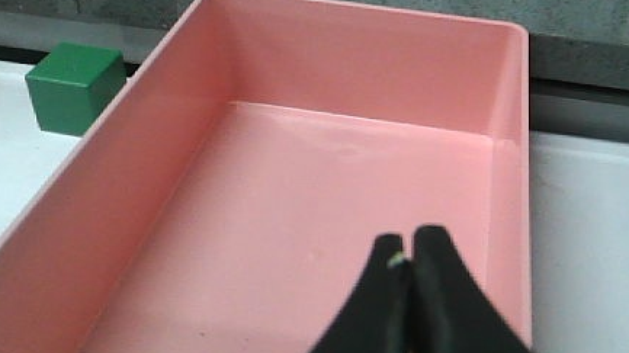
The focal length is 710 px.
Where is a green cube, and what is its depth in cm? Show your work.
Position in the image: (77, 80)
Edges: (39, 123), (101, 48)
Span in pixels = √((101 - 39)² + (123 - 48)²) = 97 px
True span ≈ 6.9 cm
Depth = focal length × true span / span in pixels = 710 × 6.9 / 97 = 50.5 cm
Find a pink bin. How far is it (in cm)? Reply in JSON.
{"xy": [189, 252], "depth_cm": 43.9}
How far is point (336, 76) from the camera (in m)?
0.543
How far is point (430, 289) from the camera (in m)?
0.093
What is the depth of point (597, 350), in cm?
41.0
